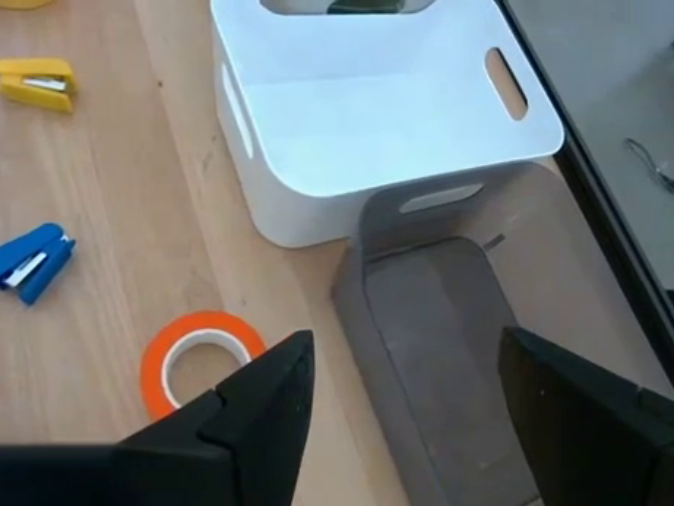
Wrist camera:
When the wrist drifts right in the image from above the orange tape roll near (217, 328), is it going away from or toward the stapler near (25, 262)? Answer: away from
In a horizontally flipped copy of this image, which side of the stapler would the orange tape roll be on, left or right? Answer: left
